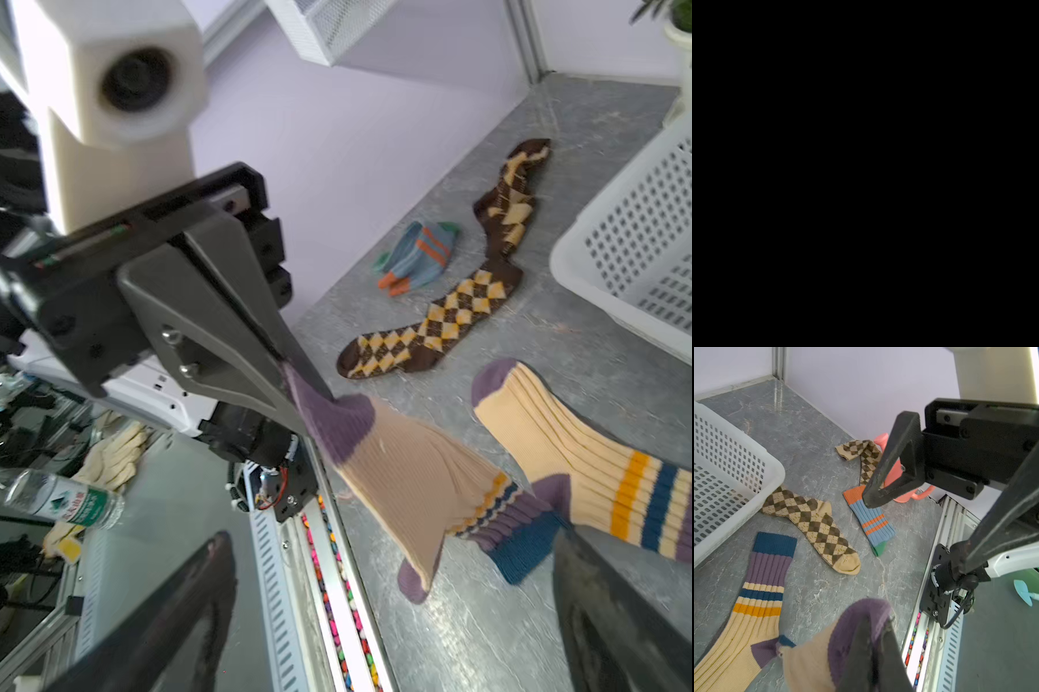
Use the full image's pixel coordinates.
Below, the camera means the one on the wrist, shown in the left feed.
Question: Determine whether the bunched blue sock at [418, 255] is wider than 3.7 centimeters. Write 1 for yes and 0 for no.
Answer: 1

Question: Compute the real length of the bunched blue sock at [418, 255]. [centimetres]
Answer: 14.4

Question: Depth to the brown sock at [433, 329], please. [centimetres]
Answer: 53.8

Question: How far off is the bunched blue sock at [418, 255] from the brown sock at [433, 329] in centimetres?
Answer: 11.2

